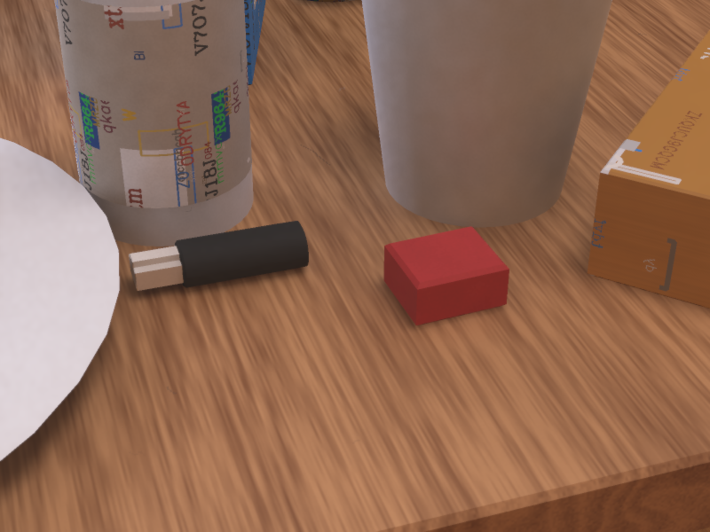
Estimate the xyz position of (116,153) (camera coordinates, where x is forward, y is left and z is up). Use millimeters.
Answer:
(403, 76, 36)

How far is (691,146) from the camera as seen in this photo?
0.398m

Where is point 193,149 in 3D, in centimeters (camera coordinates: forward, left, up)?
(40.4, 5.2, 3.8)

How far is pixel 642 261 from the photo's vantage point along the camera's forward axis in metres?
0.394

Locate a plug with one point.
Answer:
[222,256]

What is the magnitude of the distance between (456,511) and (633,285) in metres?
0.117

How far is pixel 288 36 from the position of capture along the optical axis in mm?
565

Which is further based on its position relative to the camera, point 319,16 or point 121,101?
point 319,16

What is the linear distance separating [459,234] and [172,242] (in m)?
0.097

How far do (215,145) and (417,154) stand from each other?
0.068 metres

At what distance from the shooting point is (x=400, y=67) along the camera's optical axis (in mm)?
403

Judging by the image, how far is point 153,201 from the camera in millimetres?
411

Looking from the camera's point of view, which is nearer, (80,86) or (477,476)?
(477,476)

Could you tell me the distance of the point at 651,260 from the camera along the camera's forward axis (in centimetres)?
39.2

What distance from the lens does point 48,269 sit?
15.23 inches

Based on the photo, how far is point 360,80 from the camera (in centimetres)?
52.8

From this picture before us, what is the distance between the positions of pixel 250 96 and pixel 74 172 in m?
0.088

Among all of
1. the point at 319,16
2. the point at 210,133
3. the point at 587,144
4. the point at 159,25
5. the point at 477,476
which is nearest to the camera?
the point at 477,476
